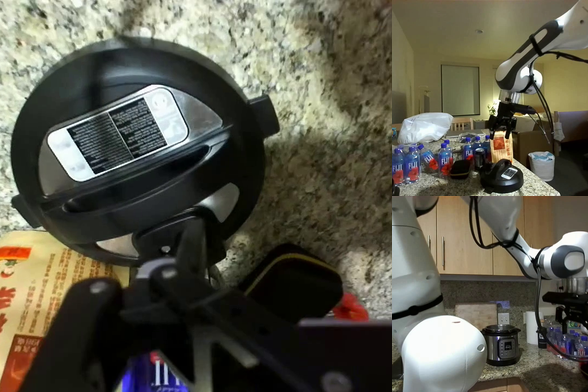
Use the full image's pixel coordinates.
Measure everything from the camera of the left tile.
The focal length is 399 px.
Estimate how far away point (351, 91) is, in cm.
37.9
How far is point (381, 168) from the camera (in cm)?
43.2
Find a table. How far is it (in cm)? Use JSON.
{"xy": [325, 70], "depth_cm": 36.5}
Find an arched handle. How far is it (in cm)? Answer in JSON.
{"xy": [150, 215], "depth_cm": 31.4}
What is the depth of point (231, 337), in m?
0.084
